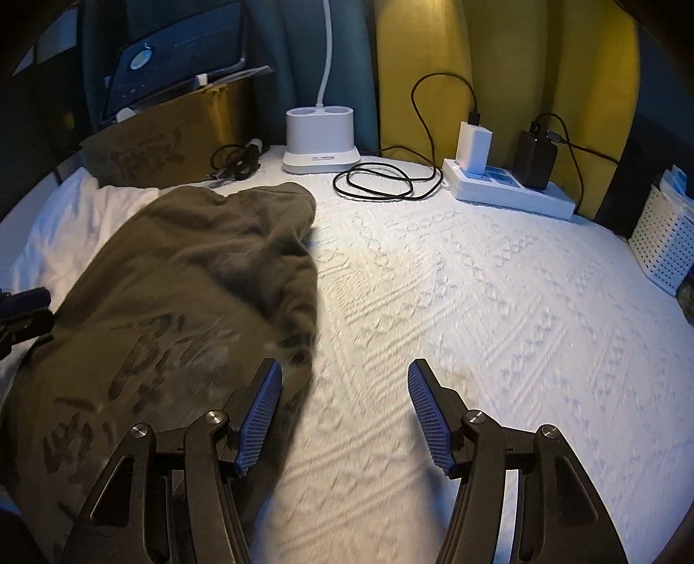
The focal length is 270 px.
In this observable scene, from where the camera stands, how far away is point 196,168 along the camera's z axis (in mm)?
292

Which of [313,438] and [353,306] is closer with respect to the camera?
[313,438]

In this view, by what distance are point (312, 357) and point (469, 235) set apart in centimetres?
17.9

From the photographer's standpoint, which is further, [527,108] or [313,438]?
[527,108]

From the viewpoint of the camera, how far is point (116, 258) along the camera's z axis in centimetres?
15.1

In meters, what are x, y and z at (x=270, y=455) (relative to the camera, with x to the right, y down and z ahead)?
(-0.034, 0.073, 0.102)

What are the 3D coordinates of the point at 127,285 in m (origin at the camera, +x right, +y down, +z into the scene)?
(-0.160, -0.006, 0.149)

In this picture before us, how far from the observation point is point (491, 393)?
0.414 feet

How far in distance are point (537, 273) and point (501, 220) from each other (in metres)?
0.081

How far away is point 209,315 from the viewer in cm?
14.8

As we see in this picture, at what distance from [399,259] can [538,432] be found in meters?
0.157

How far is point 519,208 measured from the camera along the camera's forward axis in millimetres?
255

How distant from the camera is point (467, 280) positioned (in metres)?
0.184

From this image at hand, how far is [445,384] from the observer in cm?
13.3

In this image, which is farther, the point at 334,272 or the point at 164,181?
the point at 164,181

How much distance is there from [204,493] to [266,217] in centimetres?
17.8

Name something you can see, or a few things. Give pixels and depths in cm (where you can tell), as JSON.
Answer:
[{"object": "white quilted cover", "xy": [433, 303], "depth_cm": 17.1}, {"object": "power strip", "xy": [512, 191], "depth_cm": 24.4}, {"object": "olive shirt", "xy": [187, 277], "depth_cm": 16.7}, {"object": "coiled black cable", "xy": [382, 182]}, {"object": "printed cardboard box", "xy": [165, 143], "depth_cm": 25.5}, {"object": "perforated white basket", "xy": [663, 242]}]

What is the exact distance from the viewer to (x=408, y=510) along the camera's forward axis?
90 millimetres
